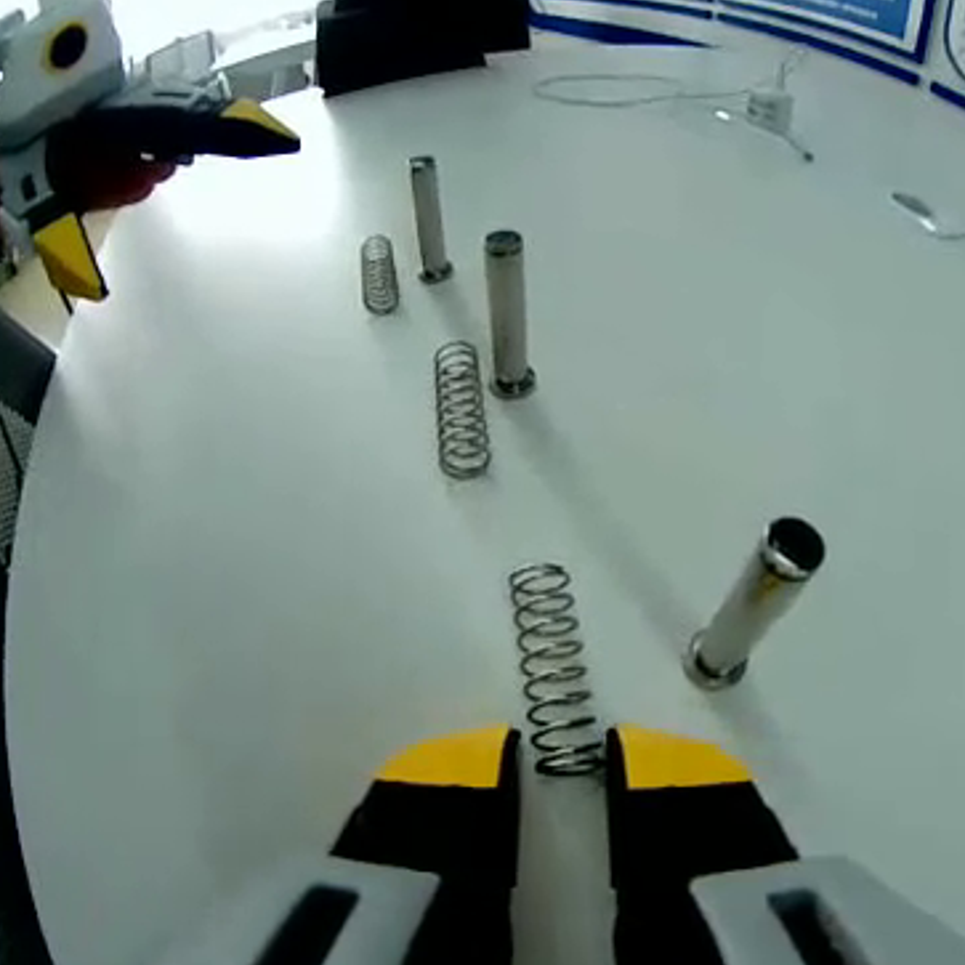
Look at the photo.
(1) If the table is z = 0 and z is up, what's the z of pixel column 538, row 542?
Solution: 0.0 cm
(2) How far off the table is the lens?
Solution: 13.5 cm
